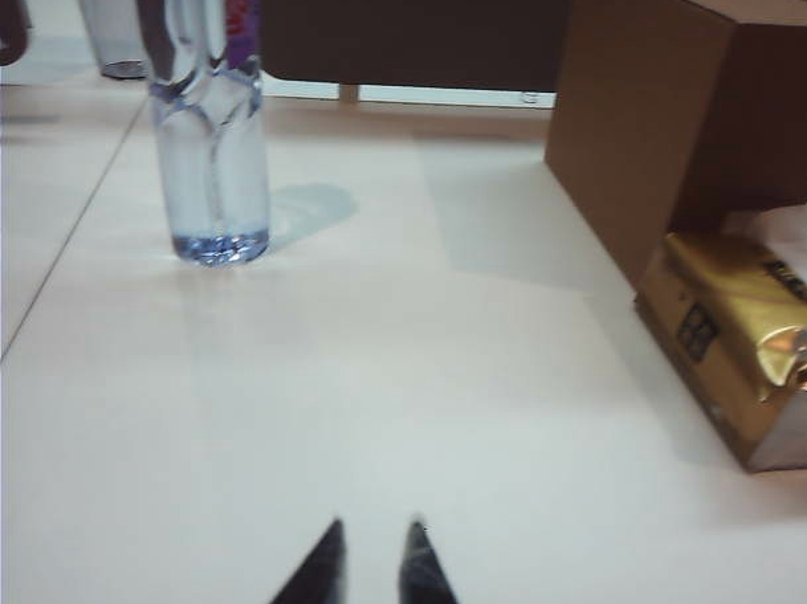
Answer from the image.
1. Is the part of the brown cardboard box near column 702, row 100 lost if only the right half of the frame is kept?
no
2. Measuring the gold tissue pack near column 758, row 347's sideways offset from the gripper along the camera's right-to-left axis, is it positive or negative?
negative
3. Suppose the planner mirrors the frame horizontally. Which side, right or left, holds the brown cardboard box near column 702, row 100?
left
